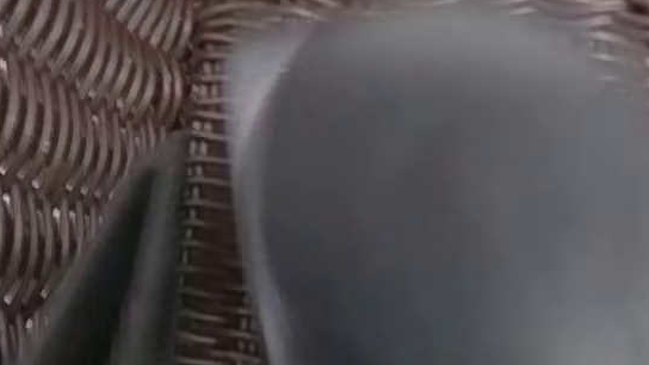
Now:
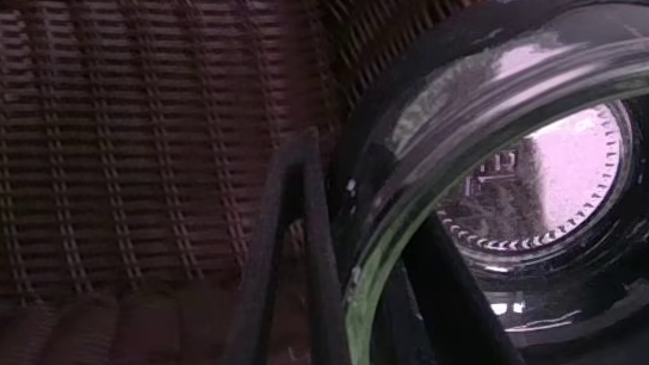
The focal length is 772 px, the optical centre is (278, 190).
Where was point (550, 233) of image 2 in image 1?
out of view
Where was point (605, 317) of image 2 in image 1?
out of view
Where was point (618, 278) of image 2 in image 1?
out of view
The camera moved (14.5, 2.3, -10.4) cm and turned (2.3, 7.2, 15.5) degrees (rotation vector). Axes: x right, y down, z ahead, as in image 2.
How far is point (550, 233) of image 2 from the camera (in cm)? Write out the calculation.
Match in image 1: out of view, so can't triangulate
Estimated depth ≈ 13.1 cm
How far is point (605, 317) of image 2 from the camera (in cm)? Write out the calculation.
Match in image 1: out of view, so can't triangulate
Estimated depth ≈ 13.0 cm
